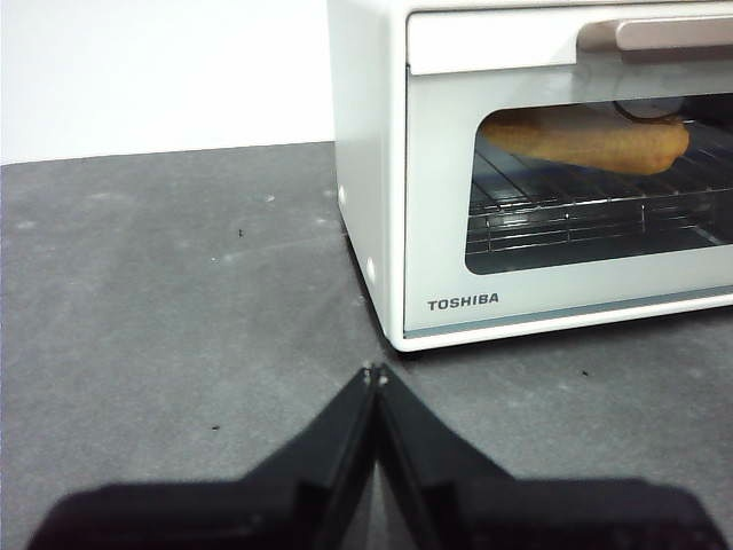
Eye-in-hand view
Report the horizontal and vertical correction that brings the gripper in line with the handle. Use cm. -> Right: 11.3 centimetres, then up: 8.7 centimetres.
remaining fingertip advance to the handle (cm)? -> 11.6 centimetres.
